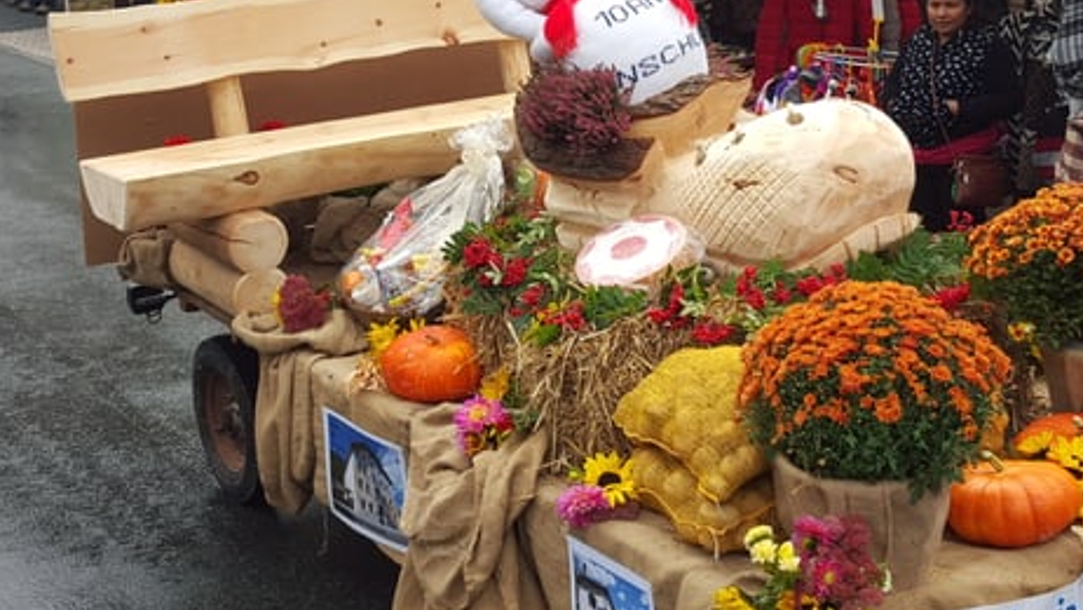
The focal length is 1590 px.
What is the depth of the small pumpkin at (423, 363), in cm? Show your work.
Edge pixels: (376, 364), (480, 365)
Actual size ≈ 28.4 cm
Apparent size = √((480 - 376)² + (365 - 364)²) = 104 px
Distance = focal length · actual size / apparent size = 1590 · 28.4 / 104 = 434.2 cm
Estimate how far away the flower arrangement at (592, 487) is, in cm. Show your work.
Edge pixels: (555, 506), (634, 473)
Actual size ≈ 19.5 cm
Apparent size = √((634 - 555)² + (506 - 473)²) = 86 px
Distance = focal length · actual size / apparent size = 1590 · 19.5 / 86 = 360.5 cm
